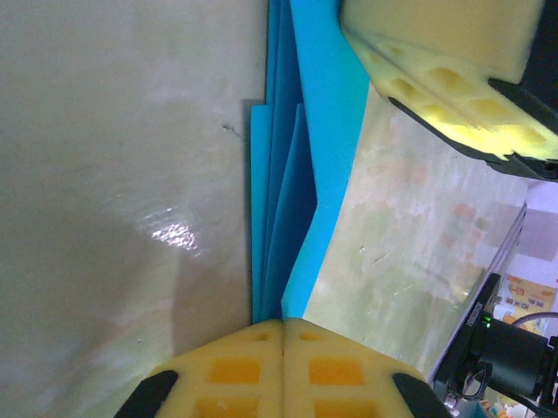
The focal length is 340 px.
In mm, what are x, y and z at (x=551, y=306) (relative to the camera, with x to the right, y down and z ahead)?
(379, 137, 472)

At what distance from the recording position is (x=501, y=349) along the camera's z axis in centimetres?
33.3

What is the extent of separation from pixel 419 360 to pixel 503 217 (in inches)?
9.80

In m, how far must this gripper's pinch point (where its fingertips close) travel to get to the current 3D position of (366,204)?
0.051

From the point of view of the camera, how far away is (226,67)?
65mm

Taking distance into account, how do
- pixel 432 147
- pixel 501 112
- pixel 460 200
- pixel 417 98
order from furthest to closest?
1. pixel 460 200
2. pixel 432 147
3. pixel 417 98
4. pixel 501 112

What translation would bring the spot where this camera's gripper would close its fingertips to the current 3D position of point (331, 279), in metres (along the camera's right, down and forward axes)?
(0.017, -0.006, 0.020)

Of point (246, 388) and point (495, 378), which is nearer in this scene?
point (246, 388)

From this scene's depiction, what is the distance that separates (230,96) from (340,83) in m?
0.033

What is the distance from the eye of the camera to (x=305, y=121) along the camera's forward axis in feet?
0.263

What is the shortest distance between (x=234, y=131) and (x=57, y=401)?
56 millimetres

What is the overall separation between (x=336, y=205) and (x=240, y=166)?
0.123 feet

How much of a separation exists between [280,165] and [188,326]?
40 mm

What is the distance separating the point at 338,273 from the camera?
0.118 metres

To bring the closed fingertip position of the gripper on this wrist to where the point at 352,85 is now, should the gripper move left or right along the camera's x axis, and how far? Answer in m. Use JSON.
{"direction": "right", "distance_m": 0.018}

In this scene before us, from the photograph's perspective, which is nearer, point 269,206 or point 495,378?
point 269,206

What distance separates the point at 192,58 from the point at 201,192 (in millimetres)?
24

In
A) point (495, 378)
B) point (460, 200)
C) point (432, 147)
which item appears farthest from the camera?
point (495, 378)

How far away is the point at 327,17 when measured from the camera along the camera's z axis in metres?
0.077

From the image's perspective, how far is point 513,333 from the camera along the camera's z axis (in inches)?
13.47

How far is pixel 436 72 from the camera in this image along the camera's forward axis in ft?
0.242

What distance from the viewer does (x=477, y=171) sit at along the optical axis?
240 millimetres

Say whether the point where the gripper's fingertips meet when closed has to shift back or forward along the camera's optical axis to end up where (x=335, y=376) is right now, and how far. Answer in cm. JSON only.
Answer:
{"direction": "back", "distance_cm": 2.3}

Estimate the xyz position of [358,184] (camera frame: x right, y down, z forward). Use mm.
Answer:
(26, -8, 114)

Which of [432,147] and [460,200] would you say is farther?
[460,200]

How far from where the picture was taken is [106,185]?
5.3 cm

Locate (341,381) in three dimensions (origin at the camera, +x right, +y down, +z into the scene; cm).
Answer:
(1.3, 3.7, 7.2)
